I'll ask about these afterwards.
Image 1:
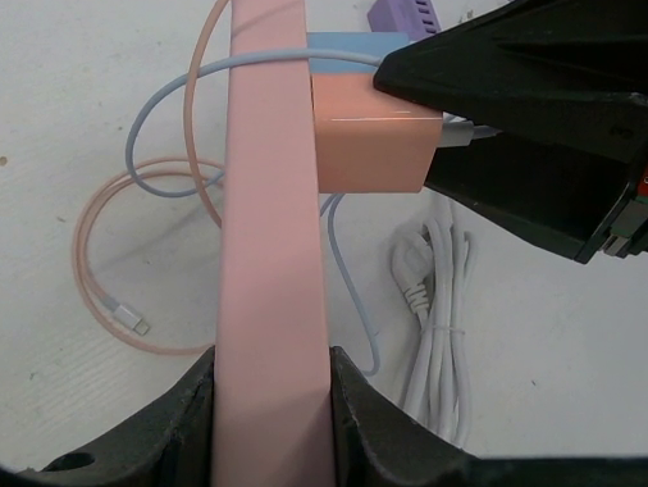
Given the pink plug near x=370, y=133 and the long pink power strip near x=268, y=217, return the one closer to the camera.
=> long pink power strip
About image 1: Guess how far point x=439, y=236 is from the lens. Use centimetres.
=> 34.9
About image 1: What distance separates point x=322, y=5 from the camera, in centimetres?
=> 44.0
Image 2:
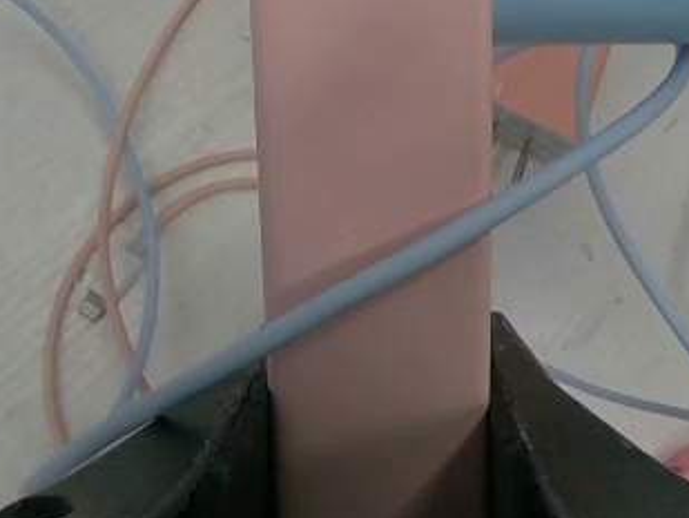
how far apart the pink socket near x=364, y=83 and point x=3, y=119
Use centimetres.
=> 18.8
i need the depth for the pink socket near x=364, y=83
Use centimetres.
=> 9.3
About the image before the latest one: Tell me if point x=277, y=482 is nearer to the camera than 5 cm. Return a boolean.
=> false
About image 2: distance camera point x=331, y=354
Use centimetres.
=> 10.2
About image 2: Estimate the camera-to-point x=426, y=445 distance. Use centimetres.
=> 10.5
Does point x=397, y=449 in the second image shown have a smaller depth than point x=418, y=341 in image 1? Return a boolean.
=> true
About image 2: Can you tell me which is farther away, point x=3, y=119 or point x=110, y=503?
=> point x=3, y=119
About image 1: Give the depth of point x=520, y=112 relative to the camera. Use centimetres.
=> 14.1
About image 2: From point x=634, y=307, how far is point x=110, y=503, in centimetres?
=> 24.3
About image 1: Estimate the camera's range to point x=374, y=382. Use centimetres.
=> 32.8
